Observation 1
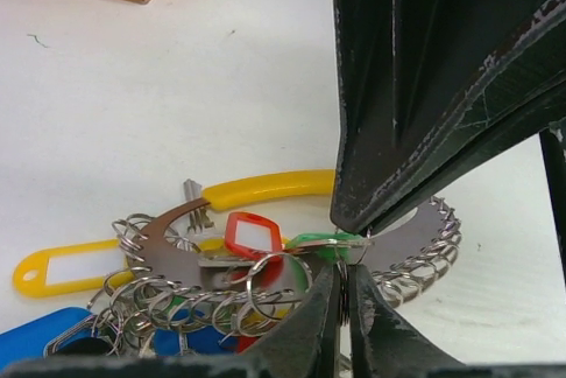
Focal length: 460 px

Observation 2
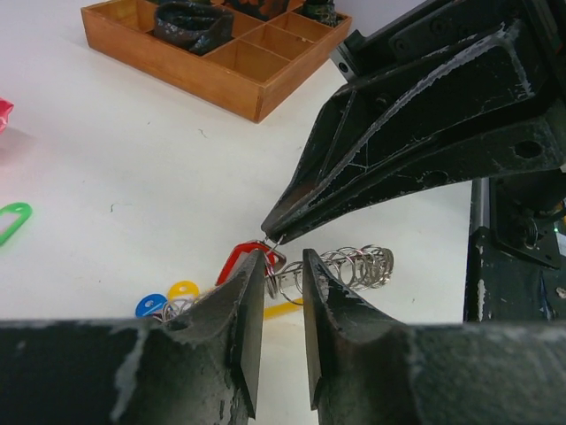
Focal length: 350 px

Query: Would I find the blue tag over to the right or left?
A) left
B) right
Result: A
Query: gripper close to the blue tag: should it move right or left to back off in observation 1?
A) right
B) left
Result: A
